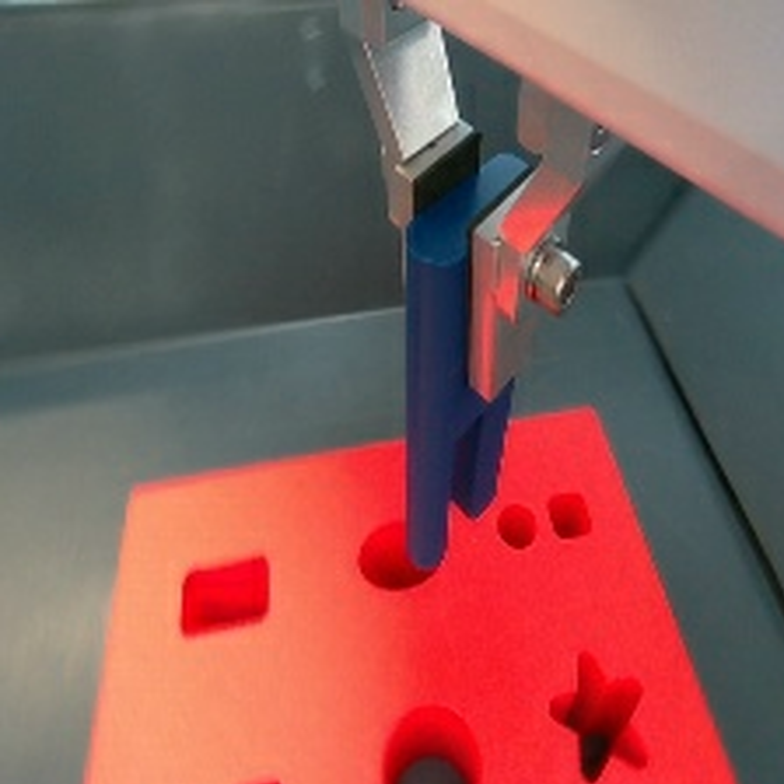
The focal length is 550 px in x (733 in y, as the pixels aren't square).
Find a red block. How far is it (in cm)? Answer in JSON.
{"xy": [278, 680], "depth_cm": 21.0}
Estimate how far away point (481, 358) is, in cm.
13.2
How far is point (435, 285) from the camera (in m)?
0.12
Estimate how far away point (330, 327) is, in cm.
38.1
